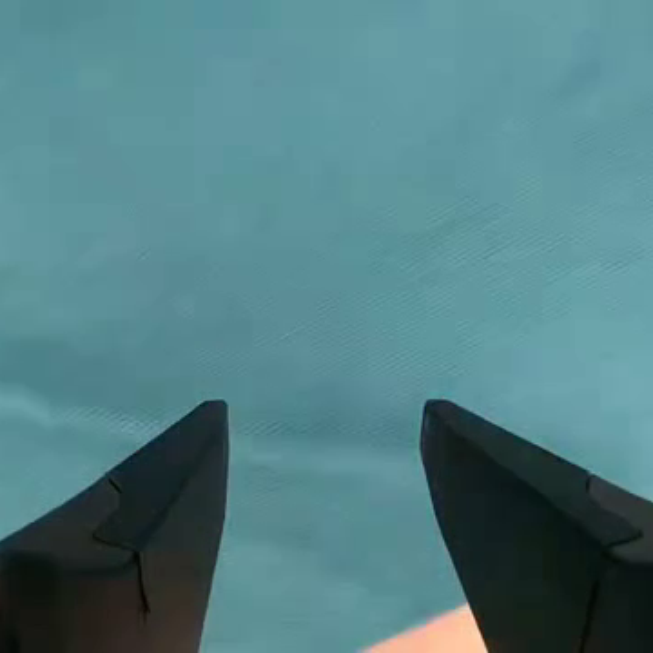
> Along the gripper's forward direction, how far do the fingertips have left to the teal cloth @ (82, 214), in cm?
about 7.0 cm
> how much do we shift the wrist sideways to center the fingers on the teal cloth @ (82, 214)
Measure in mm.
left: 66 mm
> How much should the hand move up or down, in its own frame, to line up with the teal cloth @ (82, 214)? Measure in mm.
up: 28 mm
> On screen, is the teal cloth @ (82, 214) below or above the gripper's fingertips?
above
